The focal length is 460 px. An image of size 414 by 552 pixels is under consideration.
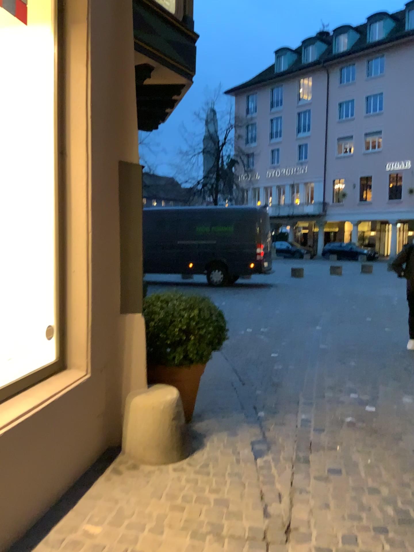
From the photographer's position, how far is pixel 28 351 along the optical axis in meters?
2.66

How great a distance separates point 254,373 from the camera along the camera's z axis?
193 inches

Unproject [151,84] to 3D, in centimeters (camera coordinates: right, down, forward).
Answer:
(-55, -184, 455)

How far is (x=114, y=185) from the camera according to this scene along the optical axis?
2891 mm

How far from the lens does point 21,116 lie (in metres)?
2.60

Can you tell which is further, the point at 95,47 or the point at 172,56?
the point at 172,56

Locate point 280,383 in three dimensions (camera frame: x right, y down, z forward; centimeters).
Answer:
(74, 113, 456)

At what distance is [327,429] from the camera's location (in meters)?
3.48

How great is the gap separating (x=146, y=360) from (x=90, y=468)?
89 centimetres

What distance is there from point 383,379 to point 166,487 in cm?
290

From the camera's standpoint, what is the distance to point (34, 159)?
2.60m

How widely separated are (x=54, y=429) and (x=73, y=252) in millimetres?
955

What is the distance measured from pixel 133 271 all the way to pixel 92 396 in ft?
2.76

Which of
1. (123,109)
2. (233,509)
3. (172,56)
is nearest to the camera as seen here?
(233,509)

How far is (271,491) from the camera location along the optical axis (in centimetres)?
258

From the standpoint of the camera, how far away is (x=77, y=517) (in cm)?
224

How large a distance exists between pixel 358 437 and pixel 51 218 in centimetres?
258

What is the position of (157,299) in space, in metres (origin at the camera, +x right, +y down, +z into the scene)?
(-0.37, 0.23, 3.50)

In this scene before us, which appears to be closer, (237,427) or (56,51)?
(56,51)

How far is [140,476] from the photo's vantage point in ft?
8.75

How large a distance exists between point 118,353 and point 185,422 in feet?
2.16

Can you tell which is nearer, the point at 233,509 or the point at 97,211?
the point at 233,509

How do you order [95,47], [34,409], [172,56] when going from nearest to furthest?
[34,409], [95,47], [172,56]
